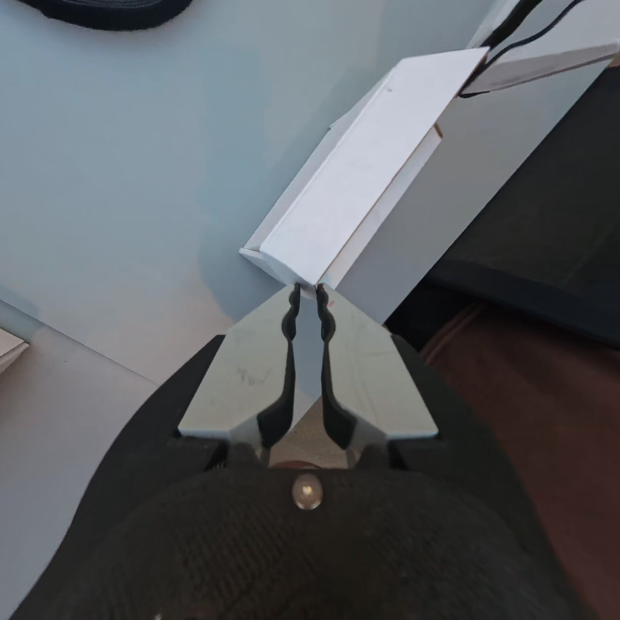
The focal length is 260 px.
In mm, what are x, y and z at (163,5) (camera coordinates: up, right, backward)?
(207, -99, -176)

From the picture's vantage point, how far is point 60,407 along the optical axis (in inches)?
9.16

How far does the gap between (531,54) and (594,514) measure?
1.045ft

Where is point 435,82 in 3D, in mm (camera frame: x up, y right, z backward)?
(129, 71, -148)

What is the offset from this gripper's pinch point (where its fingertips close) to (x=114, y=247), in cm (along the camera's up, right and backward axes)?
(3.6, -16.0, -6.1)

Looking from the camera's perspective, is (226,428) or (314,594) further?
(226,428)

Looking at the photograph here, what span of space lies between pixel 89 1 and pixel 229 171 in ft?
0.385

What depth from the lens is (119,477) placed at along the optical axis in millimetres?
55

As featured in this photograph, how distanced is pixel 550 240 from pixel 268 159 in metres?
0.348

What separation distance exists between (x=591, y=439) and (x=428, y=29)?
427 mm

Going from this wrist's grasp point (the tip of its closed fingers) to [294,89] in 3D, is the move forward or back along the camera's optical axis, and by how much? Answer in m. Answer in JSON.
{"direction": "forward", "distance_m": 0.085}

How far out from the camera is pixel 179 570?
1.60 inches

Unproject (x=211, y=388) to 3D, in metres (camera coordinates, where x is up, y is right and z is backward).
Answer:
(-0.023, -0.028, -0.075)

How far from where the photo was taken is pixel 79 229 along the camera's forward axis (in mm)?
202

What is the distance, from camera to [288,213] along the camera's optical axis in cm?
15.6

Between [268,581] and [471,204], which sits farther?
[471,204]

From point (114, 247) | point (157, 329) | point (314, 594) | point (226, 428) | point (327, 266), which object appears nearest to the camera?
point (314, 594)

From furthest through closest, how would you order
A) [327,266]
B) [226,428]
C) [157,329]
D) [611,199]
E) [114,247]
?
[611,199] > [157,329] > [114,247] > [327,266] > [226,428]

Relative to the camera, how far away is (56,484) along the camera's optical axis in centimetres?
24.8

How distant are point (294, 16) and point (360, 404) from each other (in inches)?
12.46

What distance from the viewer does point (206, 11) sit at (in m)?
0.198

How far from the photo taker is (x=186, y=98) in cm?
20.7

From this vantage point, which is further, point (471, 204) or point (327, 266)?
point (471, 204)

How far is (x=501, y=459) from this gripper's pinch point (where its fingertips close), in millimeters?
114

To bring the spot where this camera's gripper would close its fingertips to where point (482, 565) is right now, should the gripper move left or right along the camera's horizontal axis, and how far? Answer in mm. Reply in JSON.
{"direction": "right", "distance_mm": 28}

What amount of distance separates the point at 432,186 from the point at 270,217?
222 mm

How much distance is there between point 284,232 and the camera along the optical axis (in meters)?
0.154
